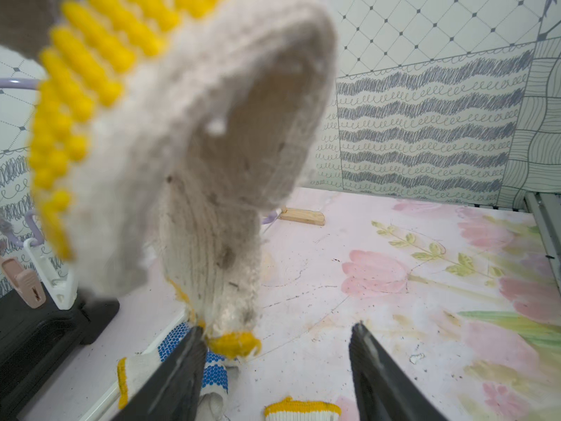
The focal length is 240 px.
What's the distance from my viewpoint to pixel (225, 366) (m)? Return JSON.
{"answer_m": 0.271}

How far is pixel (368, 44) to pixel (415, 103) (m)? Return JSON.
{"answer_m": 0.161}

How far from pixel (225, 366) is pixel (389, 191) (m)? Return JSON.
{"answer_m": 0.565}

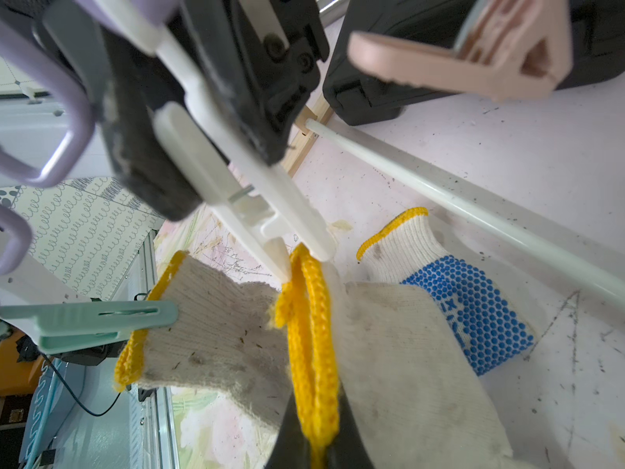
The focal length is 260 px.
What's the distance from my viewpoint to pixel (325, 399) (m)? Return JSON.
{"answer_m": 0.065}

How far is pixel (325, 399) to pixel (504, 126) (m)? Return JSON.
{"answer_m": 0.239}

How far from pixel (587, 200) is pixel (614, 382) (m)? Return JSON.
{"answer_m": 0.097}

